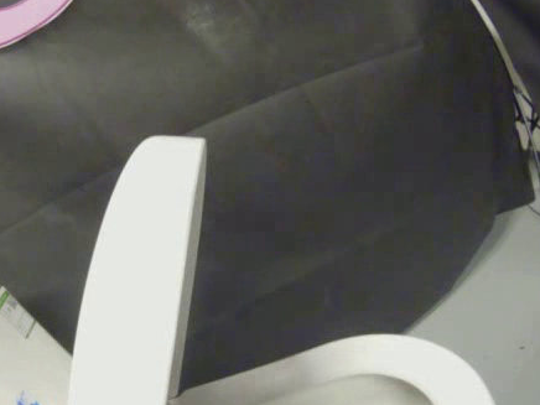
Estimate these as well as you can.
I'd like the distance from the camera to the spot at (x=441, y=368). 358 millimetres
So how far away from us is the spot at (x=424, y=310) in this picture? 936 millimetres
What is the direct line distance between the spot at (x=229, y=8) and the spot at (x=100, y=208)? 468 millimetres
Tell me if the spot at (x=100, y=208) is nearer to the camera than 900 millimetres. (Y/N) Y
